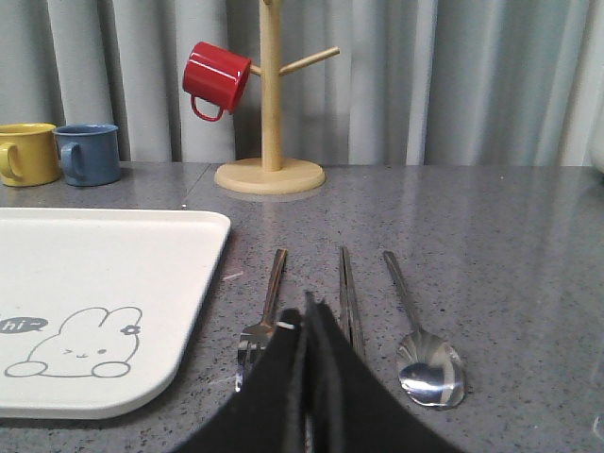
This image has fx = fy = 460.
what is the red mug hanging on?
a wooden mug stand
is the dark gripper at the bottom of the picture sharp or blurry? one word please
blurry
depth from camera for the red mug @ (214, 78)
I need it in cm.
54.2
Estimate how far from the lens the wooden stand @ (271, 122) is. I need it in cm.
61.4
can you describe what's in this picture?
a dark speckled surface holds a white tray with a cartoon drawing, some cutlery with dark handles, a wooden stand with a red mug on it, and a yellow and a blue mug, with a grey curtain-like backdrop behind.
